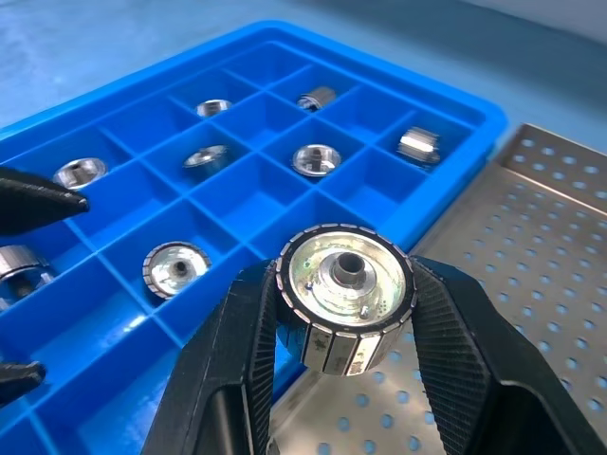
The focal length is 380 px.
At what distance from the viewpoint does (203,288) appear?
0.198 meters

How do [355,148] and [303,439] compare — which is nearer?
[303,439]

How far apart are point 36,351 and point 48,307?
0.090 ft

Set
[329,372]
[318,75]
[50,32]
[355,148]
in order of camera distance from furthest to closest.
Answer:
[50,32] → [318,75] → [355,148] → [329,372]

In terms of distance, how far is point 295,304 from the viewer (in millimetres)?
82

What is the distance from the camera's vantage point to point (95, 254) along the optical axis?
0.646 feet

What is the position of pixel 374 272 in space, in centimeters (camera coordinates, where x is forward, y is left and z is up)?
(9.1, -1.8, -1.0)

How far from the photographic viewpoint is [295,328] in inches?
3.33

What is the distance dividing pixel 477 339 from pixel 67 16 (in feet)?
2.184

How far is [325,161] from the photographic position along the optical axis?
0.268m

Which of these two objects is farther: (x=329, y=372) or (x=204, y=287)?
(x=204, y=287)

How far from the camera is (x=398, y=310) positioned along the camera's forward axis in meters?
0.085

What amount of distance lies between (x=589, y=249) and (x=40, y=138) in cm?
37.9

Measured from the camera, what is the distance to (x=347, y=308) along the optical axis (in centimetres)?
8.3

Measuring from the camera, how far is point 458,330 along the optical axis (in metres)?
0.066

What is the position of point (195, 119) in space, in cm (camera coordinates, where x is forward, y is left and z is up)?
(28.7, 8.1, 8.5)

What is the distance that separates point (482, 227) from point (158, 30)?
0.466 m

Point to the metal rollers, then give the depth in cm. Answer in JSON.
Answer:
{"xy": [344, 282], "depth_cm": 8.7}
